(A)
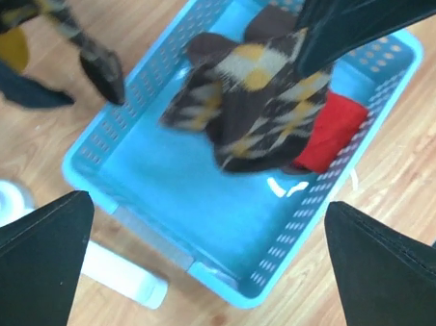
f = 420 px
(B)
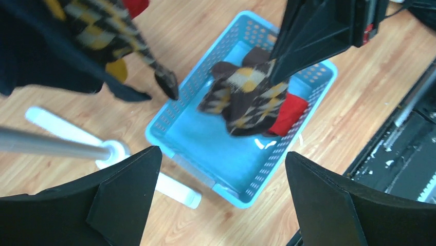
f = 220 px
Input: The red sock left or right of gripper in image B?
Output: Right
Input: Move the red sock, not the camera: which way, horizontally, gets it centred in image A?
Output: Left
